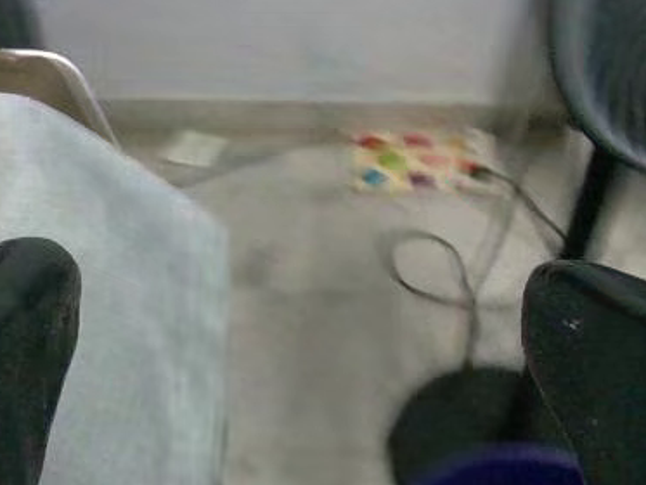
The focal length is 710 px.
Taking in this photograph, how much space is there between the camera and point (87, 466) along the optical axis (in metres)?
0.18

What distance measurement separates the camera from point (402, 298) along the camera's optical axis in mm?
1113

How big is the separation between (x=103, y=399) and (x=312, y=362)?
2.729ft

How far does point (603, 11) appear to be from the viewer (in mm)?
437

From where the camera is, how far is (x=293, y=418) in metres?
0.95

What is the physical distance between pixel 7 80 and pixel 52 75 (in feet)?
0.06

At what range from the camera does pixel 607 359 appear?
0.281ft

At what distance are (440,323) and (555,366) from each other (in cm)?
99.9

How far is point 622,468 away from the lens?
0.08m

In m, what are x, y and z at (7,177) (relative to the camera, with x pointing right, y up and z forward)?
(-0.092, 0.019, 0.196)

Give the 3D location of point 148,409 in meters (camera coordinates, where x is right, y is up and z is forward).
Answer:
(-0.053, -0.050, 0.208)

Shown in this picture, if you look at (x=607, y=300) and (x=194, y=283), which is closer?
(x=607, y=300)

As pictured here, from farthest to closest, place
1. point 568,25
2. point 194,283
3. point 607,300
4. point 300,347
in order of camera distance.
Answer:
point 300,347, point 568,25, point 194,283, point 607,300

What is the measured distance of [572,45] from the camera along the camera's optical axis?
445mm

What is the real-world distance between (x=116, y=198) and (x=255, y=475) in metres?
0.72

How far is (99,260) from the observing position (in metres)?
0.21

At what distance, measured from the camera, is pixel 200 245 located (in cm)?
26.2

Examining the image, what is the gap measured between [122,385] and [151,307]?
0.120ft

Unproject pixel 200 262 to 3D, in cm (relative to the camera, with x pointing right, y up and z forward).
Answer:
(-4.6, -0.7, 25.8)

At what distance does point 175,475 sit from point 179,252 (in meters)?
0.08

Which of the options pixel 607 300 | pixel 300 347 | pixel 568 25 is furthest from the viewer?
pixel 300 347
